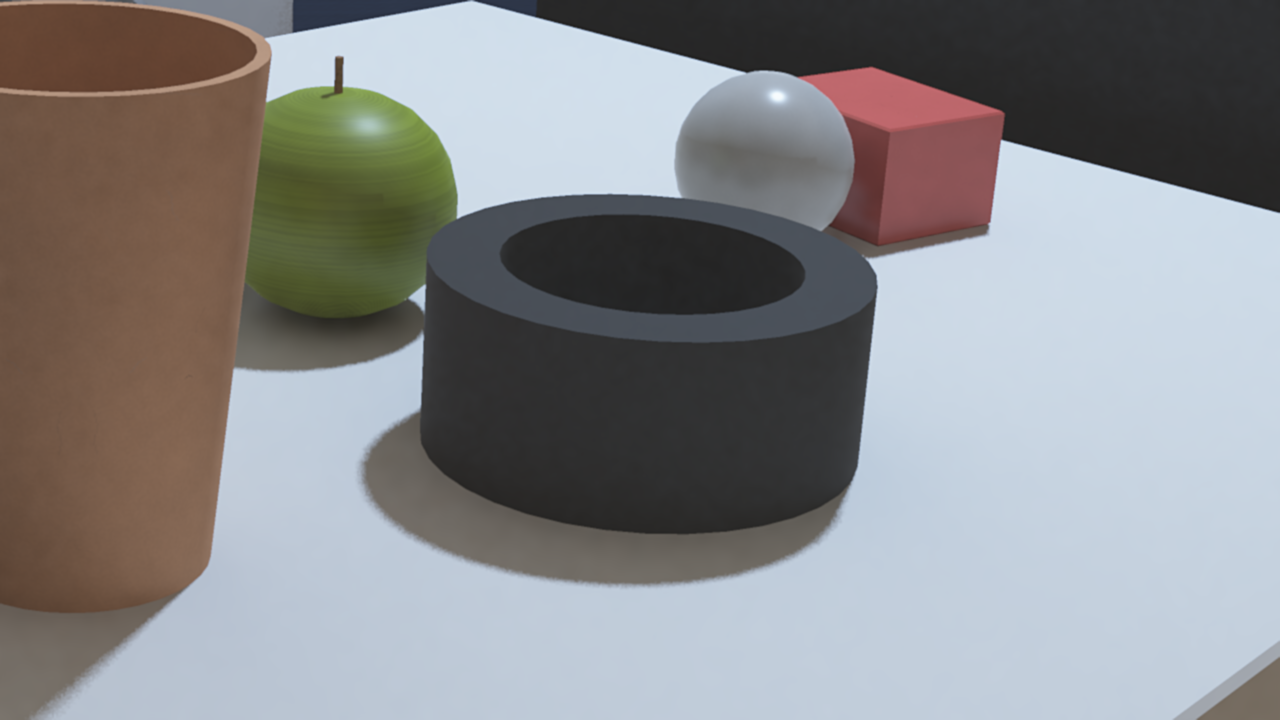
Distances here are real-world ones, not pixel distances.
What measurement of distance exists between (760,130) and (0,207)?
312 millimetres

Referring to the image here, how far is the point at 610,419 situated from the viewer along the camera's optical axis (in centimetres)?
54.3

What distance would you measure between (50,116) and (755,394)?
0.178 m

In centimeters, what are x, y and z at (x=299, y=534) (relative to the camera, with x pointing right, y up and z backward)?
(-7.7, -4.0, -54.0)

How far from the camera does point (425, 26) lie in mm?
1008

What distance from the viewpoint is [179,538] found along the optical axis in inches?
19.82

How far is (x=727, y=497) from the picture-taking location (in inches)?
21.80

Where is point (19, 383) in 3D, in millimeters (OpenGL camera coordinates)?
(-124, -5, -473)

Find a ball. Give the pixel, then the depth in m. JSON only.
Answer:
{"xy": [766, 149], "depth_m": 0.720}

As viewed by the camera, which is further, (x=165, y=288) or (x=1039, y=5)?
(x=1039, y=5)

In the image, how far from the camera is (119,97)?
17.66 inches

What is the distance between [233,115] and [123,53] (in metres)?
0.061

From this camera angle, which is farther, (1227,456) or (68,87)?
(1227,456)

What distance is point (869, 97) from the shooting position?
78.9 cm

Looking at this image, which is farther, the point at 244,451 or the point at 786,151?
the point at 786,151

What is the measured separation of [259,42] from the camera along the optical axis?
494mm

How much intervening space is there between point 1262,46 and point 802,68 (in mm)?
213

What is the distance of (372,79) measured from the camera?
0.920 m
